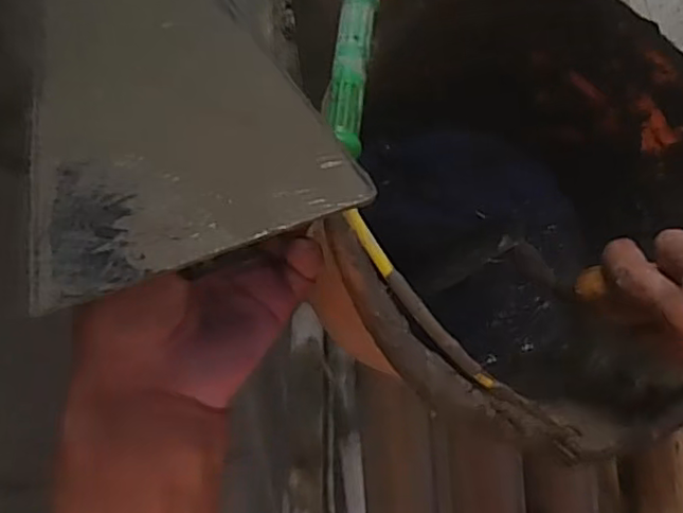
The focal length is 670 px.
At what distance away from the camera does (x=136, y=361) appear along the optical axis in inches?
10.96

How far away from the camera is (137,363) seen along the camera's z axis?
27.9 cm

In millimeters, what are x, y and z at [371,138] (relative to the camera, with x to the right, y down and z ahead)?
(25, -92, 511)

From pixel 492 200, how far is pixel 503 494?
0.836ft

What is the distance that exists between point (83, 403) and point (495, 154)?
361 millimetres

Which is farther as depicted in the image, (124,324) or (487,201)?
(487,201)

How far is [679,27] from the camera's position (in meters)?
1.990

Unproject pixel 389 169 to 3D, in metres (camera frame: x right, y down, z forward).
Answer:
(0.040, -0.070, 0.525)

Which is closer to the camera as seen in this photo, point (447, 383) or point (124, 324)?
point (124, 324)

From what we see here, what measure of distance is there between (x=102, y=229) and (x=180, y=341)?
0.068 m

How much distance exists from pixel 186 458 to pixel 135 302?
6.6 cm

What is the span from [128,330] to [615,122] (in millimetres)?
377

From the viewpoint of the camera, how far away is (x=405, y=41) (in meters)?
0.464

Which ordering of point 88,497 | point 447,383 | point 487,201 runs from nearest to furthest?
point 88,497, point 447,383, point 487,201

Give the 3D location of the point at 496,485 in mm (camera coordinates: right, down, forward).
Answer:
(137, 197, 583)

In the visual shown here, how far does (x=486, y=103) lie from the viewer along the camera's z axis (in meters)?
0.501

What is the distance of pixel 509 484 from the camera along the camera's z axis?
58.4cm

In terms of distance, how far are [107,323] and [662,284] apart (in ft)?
0.825

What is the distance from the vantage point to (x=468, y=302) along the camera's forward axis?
0.568 m

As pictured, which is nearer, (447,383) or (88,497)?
(88,497)

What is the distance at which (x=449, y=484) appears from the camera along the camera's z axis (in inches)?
22.92

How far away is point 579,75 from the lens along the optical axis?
46.8 cm

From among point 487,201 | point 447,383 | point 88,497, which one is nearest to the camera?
point 88,497
